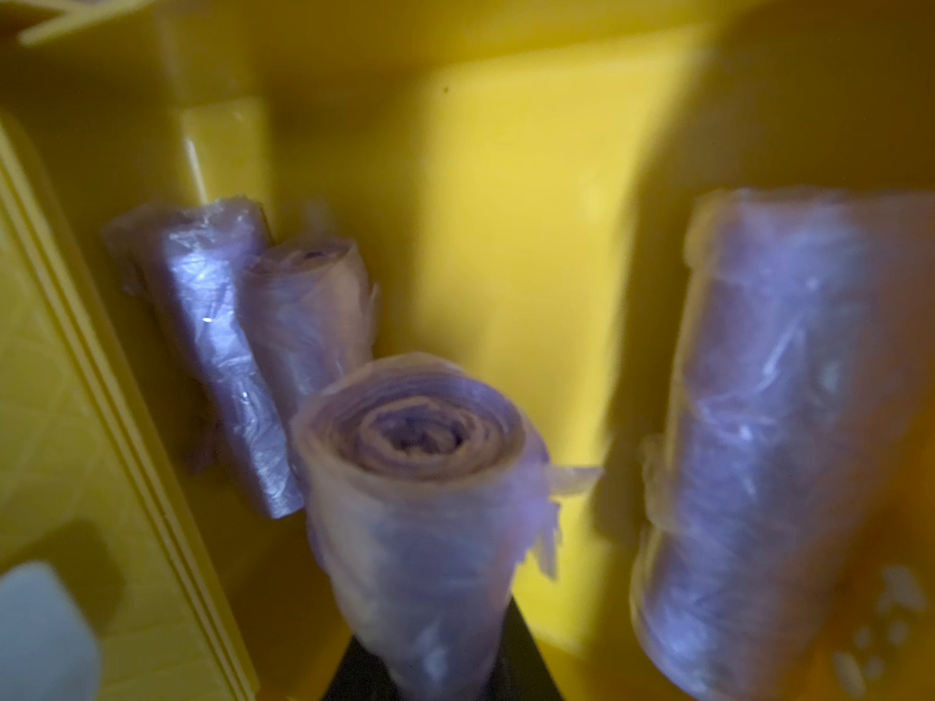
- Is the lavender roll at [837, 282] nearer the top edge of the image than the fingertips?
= yes
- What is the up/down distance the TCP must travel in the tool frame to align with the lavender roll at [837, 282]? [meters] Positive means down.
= -0.071
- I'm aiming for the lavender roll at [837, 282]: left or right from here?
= right
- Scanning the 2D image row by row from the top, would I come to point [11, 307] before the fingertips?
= yes
